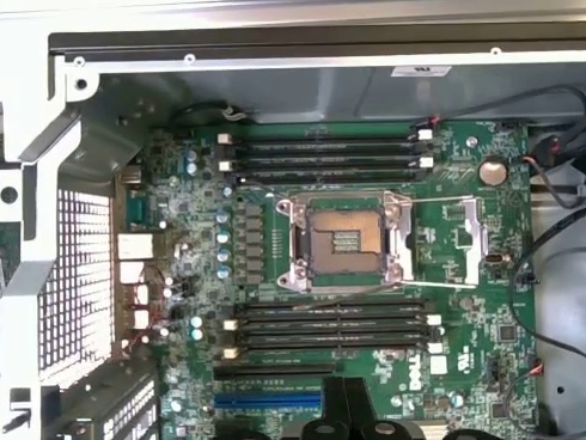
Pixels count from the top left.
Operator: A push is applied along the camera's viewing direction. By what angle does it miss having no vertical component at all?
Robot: 87 deg
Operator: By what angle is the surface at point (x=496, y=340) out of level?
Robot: 1 deg
